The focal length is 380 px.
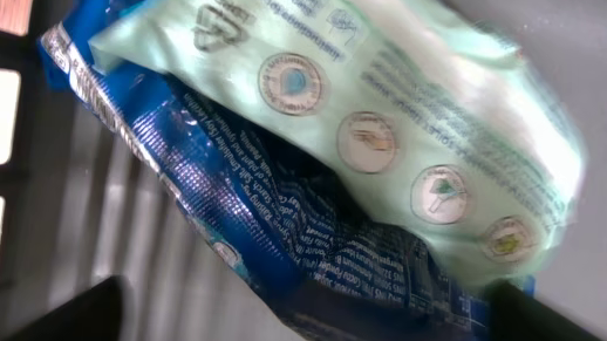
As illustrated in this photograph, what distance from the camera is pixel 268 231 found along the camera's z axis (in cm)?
8.2

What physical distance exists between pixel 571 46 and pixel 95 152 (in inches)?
7.06

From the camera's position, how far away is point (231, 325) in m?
0.145

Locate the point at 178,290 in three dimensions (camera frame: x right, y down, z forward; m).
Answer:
(-0.047, 0.045, 0.142)

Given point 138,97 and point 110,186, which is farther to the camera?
point 110,186

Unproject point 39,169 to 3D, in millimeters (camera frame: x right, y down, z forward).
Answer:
(-88, 0, 125)

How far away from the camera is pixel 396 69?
7.6 cm

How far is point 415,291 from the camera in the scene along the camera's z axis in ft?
0.283

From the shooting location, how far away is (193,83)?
0.253 feet

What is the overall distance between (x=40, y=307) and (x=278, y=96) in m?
0.125

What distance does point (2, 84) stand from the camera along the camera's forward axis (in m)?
0.103

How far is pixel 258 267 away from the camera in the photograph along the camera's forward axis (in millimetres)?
83

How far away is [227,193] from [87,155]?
8.1cm

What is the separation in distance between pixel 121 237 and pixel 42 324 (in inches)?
2.77

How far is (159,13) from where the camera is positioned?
74mm

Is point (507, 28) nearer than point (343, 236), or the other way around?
point (343, 236)

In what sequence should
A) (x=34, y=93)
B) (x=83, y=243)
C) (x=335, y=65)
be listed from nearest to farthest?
(x=335, y=65), (x=34, y=93), (x=83, y=243)

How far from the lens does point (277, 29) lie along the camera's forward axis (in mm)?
73

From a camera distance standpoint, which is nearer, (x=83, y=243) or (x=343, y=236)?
(x=343, y=236)

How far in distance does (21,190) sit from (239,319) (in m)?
0.087

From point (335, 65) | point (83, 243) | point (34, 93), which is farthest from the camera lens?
point (83, 243)

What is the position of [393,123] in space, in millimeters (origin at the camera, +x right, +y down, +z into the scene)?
(18, -9, 77)
